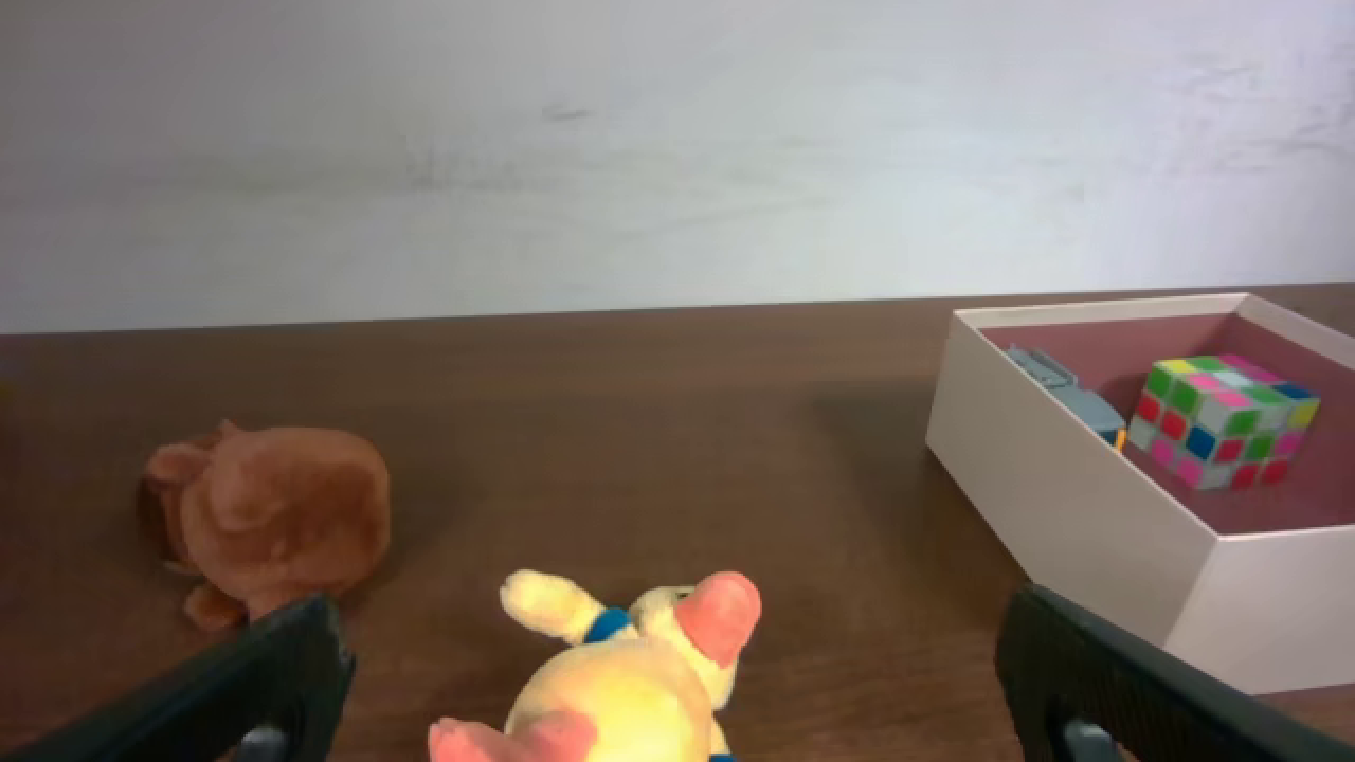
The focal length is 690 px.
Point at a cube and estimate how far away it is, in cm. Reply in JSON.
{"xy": [1220, 422], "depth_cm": 36.5}
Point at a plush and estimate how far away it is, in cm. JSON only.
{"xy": [619, 701], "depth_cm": 20.4}
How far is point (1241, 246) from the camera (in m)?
0.64
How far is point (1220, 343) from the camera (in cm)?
41.6
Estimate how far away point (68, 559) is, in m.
0.34
